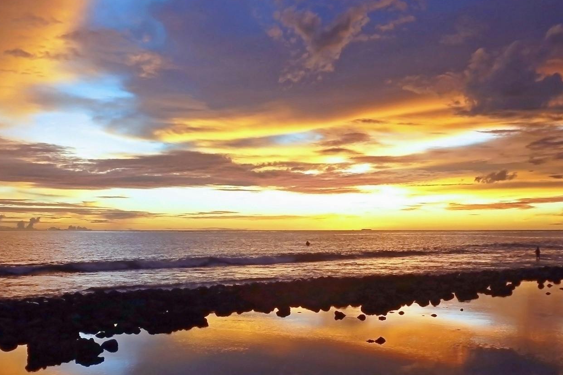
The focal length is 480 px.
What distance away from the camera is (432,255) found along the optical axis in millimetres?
69057

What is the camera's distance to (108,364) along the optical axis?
14.9m

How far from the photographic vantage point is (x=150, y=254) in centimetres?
7294

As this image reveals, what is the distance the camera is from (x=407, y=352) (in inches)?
604

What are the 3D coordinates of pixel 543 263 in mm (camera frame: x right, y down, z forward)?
(28404, 8328, 51563)

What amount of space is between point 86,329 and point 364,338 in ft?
38.9

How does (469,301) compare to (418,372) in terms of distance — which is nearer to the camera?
(418,372)

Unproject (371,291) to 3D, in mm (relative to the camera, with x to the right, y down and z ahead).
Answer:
(5682, 6691, 30166)

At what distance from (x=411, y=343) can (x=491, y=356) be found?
2791 mm

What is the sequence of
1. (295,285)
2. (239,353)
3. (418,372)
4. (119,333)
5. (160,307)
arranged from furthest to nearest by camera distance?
(295,285) → (160,307) → (119,333) → (239,353) → (418,372)

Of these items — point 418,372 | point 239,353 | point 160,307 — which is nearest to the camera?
point 418,372

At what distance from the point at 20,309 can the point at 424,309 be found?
20584mm

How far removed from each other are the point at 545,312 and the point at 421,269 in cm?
2509

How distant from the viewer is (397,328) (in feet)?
63.4

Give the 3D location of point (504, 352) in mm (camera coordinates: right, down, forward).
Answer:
(7072, 5279, 14883)

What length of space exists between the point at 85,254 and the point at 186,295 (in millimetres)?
48985

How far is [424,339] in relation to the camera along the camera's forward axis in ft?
56.3

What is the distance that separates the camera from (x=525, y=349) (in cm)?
1531

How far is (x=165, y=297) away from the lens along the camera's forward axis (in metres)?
27.7

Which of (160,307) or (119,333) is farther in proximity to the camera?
(160,307)

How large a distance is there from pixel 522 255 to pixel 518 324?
54.1m

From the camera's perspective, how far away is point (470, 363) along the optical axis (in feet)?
45.4
